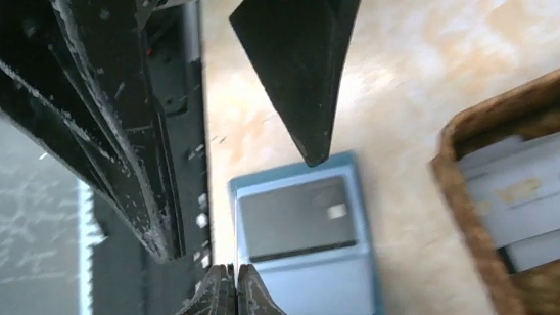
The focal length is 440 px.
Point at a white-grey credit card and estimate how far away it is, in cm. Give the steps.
Position in the image: (541, 190)
Endpoints: (530, 141), (556, 229)
Size in pixels = sqrt((556 - 530)^2 + (229 - 141)^2) = 92 px
Actual size: about 6.0 cm
Distance = focal length * actual size / size in pixels = 440 * 6.0 / 92 = 28.7 cm
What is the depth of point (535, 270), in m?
0.290
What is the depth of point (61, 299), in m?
0.409
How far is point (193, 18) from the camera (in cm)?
40.0
